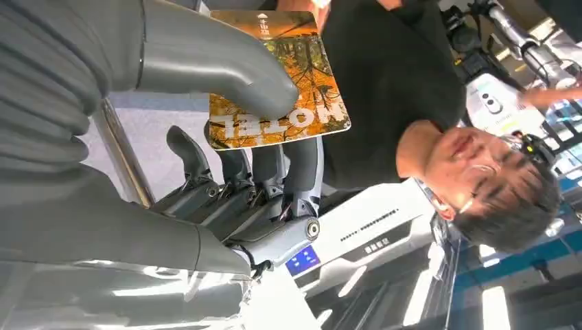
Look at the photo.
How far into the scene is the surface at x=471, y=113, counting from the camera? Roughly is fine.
Roughly 1.6 meters
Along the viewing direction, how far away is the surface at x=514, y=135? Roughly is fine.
Roughly 1.6 meters
